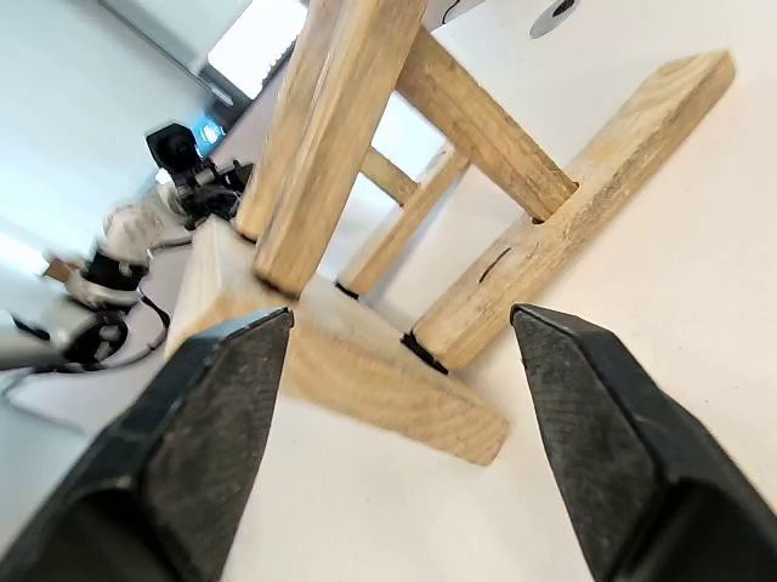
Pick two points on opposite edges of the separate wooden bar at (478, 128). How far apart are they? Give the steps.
True size ≈ 2.6 cm
Edges: (458, 149), (500, 107)
Size in the image = √((500 - 458)² + (149 - 107)²) = 59 px
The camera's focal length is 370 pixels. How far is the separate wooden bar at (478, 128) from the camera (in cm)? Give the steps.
Depth = focal length · true size / size in the image = 370 · 2.6 / 59 = 16.3 cm
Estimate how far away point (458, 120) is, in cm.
16.7
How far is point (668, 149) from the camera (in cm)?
19.0
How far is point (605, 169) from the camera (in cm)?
19.3
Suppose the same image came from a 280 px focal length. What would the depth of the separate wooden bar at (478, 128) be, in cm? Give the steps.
Depth = focal length · true size / size in the image = 280 · 2.6 / 59 = 12.3 cm
